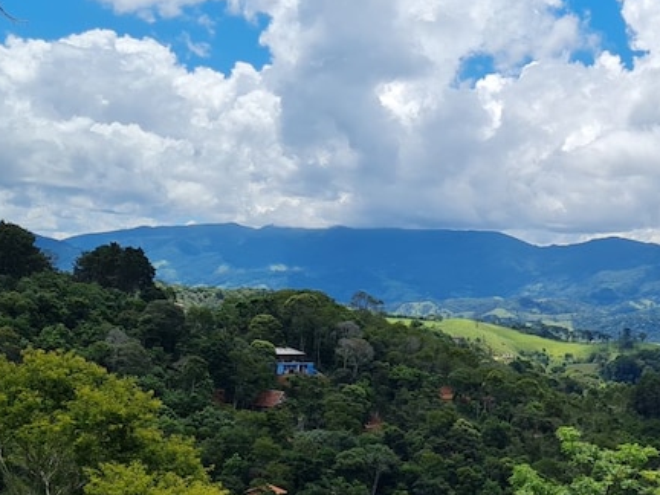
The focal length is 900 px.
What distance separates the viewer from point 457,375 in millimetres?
67308

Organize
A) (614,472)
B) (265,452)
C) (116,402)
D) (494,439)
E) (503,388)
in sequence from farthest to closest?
(503,388), (494,439), (265,452), (116,402), (614,472)

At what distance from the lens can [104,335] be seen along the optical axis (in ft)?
175

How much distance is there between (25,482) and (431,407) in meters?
38.4

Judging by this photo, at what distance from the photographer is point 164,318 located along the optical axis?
195 feet

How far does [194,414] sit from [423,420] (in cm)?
1553

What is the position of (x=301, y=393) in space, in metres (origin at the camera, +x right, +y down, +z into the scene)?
(-1.48, 9.22, 58.86)

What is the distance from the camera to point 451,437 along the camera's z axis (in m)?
54.1

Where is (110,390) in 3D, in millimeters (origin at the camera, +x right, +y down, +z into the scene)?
(-5444, 3758, 25653)

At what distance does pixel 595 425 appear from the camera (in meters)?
60.0

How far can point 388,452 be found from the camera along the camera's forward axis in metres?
48.7

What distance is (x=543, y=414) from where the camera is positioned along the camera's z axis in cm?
6171

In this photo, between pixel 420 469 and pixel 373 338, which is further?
pixel 373 338

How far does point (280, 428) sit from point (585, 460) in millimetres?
32556

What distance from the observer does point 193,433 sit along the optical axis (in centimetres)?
4366

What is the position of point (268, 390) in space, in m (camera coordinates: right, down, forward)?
(-3.55, 9.10, 59.80)

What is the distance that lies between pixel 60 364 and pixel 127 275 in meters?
50.5

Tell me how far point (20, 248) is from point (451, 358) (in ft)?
103

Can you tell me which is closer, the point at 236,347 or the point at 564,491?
the point at 564,491

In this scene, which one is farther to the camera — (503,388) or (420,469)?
(503,388)

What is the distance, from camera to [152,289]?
256ft

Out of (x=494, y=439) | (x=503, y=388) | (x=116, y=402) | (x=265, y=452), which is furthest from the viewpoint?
(x=503, y=388)

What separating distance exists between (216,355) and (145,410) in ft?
111
